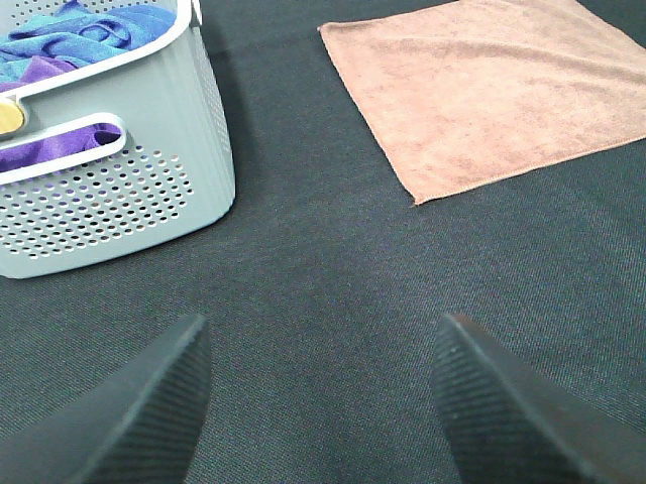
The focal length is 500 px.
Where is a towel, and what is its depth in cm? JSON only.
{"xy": [476, 93], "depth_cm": 56.0}
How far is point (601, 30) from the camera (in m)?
0.610
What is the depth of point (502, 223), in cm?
44.4
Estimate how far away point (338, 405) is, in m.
0.355
